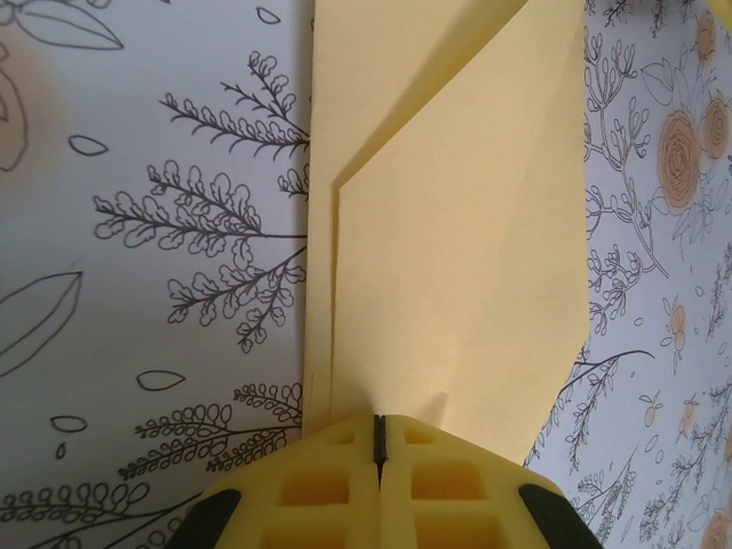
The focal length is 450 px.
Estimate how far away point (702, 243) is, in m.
0.20
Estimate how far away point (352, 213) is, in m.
0.09
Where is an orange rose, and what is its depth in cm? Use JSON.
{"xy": [679, 142], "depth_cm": 17.6}
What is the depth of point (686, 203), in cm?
18.4
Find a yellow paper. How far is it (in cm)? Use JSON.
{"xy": [455, 240], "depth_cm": 10.7}
